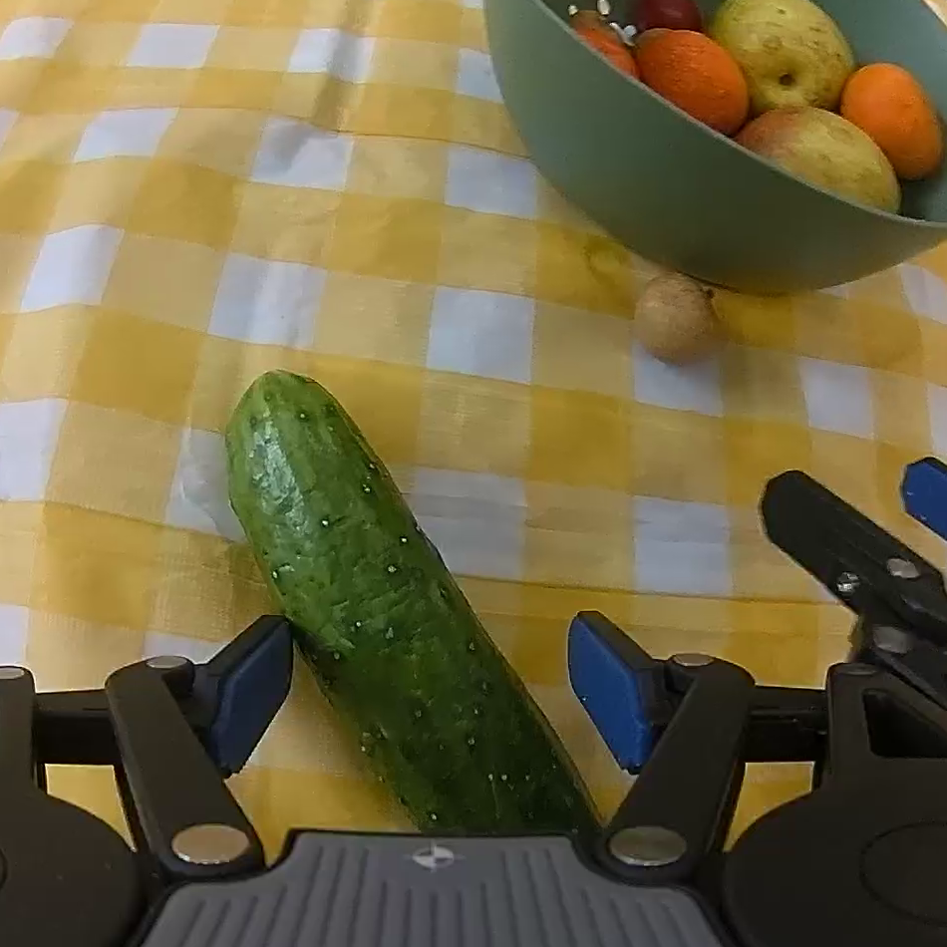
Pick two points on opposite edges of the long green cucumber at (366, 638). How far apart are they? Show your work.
True size ≈ 3.3 cm
Edge pixels: (313, 673), (456, 582)
Size in the image = √((456 - 313)² + (673 - 582)²) = 169 px
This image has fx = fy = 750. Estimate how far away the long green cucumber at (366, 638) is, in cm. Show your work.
Distance from the camera = focal length × true size / size in the image = 750 × 3.3 / 169 = 14.6 cm
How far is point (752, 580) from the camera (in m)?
0.195
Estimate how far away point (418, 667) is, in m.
0.131
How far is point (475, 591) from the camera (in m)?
0.184
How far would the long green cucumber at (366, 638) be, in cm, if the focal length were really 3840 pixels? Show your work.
Distance from the camera = focal length × true size / size in the image = 3840 × 3.3 / 169 = 75.0 cm
